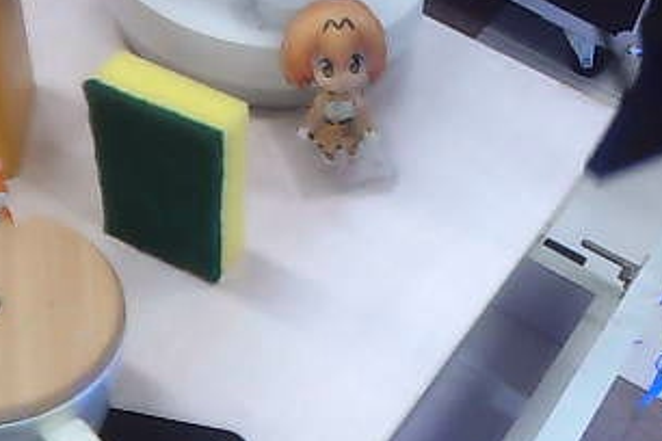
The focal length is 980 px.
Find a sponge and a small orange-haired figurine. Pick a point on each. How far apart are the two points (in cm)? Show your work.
Sponge: pixel (169, 132), depth ≈ 45.3 cm
Small orange-haired figurine: pixel (334, 39), depth ≈ 51.1 cm
Difference in the image plane ≈ 9.7 cm
Depth difference = 51.1 - 45.3 = 5.8 cm
Distance = sqrt(difference in the image plane^2 + depth difference^2) = sqrt(9.7^2 + 5.8^2) = 11.3 cm
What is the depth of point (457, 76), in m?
0.648
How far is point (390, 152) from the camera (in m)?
0.598
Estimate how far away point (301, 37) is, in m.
0.518
